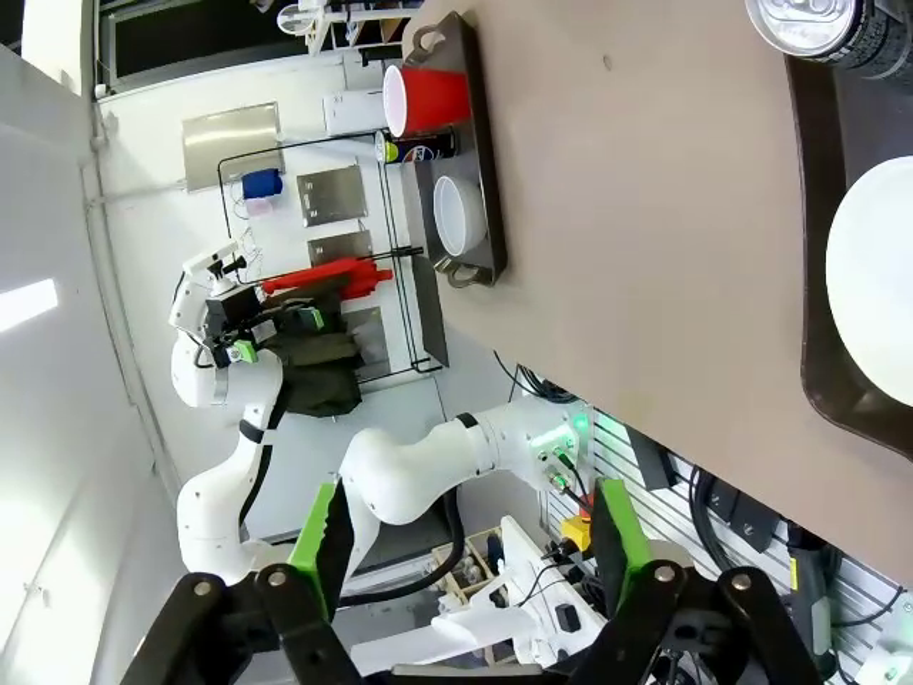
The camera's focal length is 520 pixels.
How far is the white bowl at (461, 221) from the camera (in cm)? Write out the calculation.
Physical size ≈ 10.8 cm
Edges: (453, 177), (465, 253)
Size in pixels = √((465 - 453)² + (253 - 177)²) = 77 px
Distance from the camera = focal length · physical size / size in pixels = 520 · 10.8 / 77 = 72.9 cm
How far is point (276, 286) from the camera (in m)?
4.46
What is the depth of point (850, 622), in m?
0.39
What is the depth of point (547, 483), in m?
0.93
